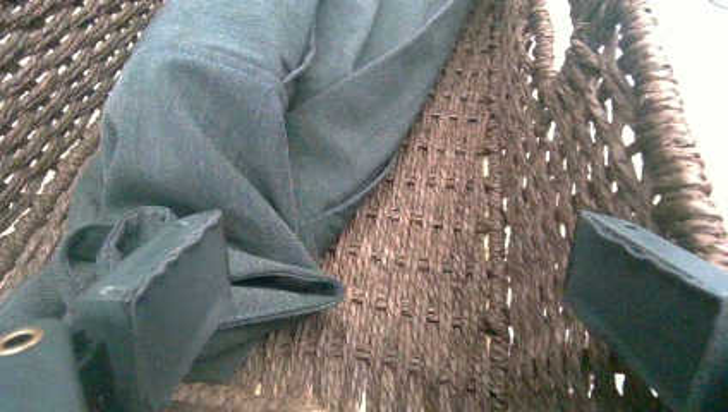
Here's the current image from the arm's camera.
### Hey, which is nearer the camera, the spot at 399,88 or the spot at 354,376?
the spot at 354,376

### The spot at 91,69 farther than the spot at 629,332 by? (Unit: metres)
0.159 metres

### What's the distance to the spot at 598,234 from the camera position? (Unit: metres)
0.081 metres

### For this image, determine the depth of the spot at 112,30. (Unit: metres)
0.246 metres

